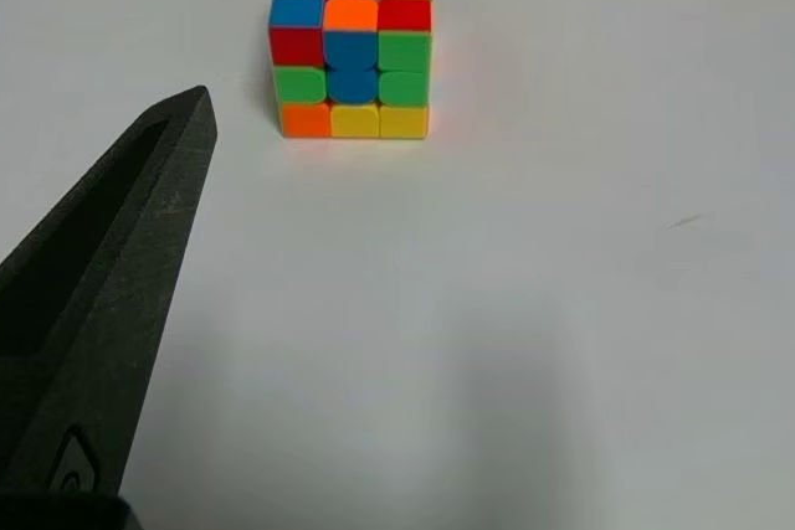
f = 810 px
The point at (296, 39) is 5.1 cm above the work surface.
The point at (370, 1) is 5.6 cm above the work surface.
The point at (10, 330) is 16.3 cm above the work surface.
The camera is 23.8 cm above the work surface.
